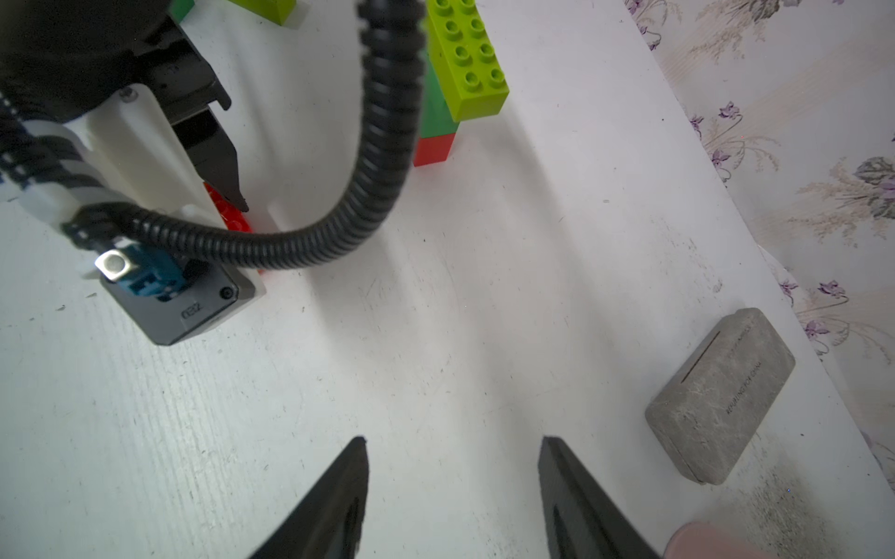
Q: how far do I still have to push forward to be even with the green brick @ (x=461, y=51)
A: 153 mm ahead.
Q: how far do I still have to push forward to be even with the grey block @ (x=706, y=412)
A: 129 mm ahead.
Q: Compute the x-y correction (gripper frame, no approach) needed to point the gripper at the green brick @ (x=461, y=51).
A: You'd move 4 mm right and 116 mm up.
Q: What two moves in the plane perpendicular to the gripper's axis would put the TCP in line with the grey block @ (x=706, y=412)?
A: It's 215 mm right and 126 mm down.
